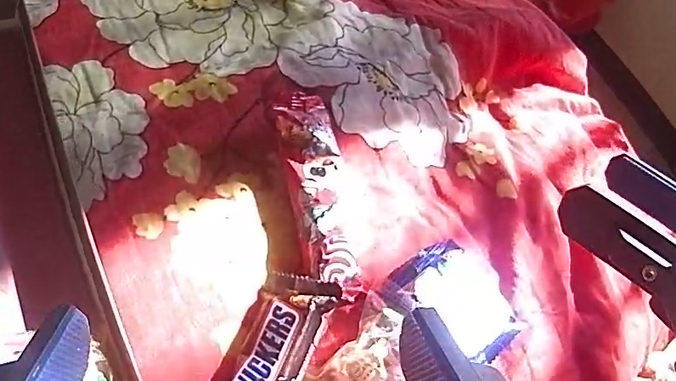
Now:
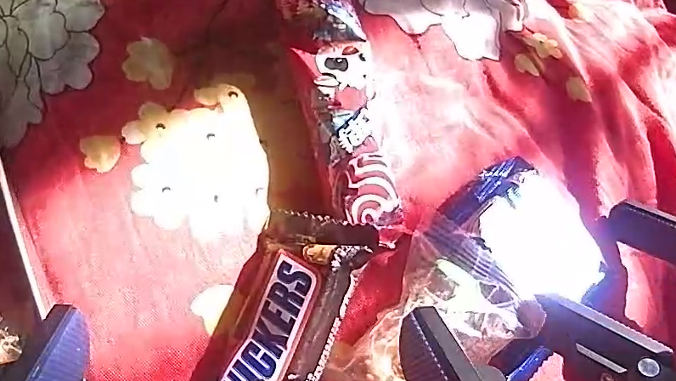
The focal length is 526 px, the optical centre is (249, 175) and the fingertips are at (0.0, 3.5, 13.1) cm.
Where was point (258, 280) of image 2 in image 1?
[258, 318]
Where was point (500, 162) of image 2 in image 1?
[436, 244]
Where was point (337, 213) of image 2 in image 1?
[314, 275]
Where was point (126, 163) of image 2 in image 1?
[166, 234]
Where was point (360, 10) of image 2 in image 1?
[337, 131]
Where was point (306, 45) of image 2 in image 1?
[296, 157]
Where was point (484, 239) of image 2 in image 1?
[417, 296]
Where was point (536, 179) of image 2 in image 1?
[462, 256]
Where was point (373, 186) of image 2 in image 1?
[339, 258]
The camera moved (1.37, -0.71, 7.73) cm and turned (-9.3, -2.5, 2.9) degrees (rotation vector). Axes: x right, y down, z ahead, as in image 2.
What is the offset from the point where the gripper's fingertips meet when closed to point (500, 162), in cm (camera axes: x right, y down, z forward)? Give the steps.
Match in image 1: (436, 244)
Lens distortion: too large to triangulate
Depth: about 19.4 cm
Right of the camera: about 10.1 cm
Down from the camera: about -0.5 cm
From the fingertips = (right, down, depth) - fingertips = (10.1, -0.5, 19.4) - (0.0, 3.5, 13.1) = (10.1, -4.0, 6.3) cm
Is that point where the fingertips would close? no
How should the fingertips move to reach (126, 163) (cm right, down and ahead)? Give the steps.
Match in image 1: (166, 234)
Lens distortion: small
With the camera's turn undone = (166, 234) rotated by (9.3, 2.5, -2.9) degrees = (191, 152)
Parallax in x = 191 - 126 = 65 px
Pixels from centre = 191 - 249 = -58 px
Depth = (focal length * move right - pixels from centre * move ahead) / parallax = (526 * 1.37 - (-58) * 7.73) / 65 = (720.62 - (-448.34)) / 65 = 1168.96 / 65 = 18.0 cm
Right of the camera = (x - centre x) * depth / focal length = (126 - 249) * 18.0 / 526 = -4.2 cm
Down from the camera = (y - centre y) * depth / focal length = (163 - 175) * 18.0 / 526 = -0.4 cm
From the fingertips = (right, down, depth) - fingertips = (-4.2, -0.4, 18.0) - (0.0, 3.5, 13.1) = (-4.2, -3.9, 4.9) cm
Is that point where the fingertips would close? no
